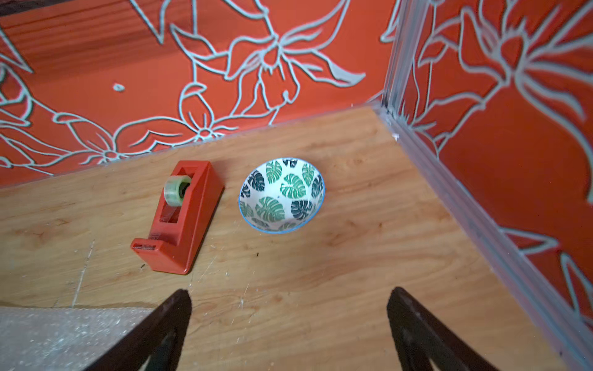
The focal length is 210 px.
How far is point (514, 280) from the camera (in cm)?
24.8
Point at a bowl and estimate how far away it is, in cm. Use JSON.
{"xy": [281, 194], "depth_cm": 34.7}
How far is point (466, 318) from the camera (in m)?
0.223
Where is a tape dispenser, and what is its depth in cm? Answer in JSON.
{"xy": [179, 218], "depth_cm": 29.4}
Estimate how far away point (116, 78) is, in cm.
39.4
